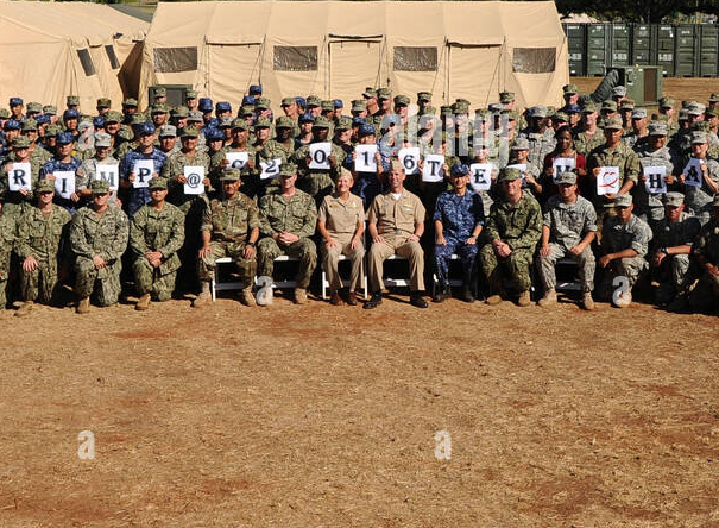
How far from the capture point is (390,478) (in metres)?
7.87

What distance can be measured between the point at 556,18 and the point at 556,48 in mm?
1319

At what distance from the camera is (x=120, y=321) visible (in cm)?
1203

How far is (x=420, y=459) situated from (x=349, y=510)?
0.98 m

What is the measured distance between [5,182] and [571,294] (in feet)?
21.8

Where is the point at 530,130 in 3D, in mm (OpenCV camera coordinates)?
(2256, -1761, 14783)

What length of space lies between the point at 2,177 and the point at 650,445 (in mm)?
8452

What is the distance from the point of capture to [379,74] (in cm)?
2963

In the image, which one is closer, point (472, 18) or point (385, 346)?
point (385, 346)

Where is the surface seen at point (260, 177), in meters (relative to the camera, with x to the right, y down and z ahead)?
(-1.16, -1.02, 13.51)

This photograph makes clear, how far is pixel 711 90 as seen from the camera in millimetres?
39608

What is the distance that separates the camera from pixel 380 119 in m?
16.8

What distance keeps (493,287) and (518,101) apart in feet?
56.6

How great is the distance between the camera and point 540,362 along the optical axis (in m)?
10.5

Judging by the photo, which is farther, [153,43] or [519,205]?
[153,43]

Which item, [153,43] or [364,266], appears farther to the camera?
[153,43]

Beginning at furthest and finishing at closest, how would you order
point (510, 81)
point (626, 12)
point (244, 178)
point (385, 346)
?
point (626, 12) > point (510, 81) > point (244, 178) > point (385, 346)

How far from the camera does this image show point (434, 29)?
2954cm

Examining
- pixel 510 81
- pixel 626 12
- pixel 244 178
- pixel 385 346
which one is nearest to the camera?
pixel 385 346

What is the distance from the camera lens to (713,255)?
12.0 metres

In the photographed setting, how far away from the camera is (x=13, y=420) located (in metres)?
9.17

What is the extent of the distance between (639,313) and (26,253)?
658cm

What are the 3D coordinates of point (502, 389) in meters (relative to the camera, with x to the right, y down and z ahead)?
(1.22, 1.07, 9.72)
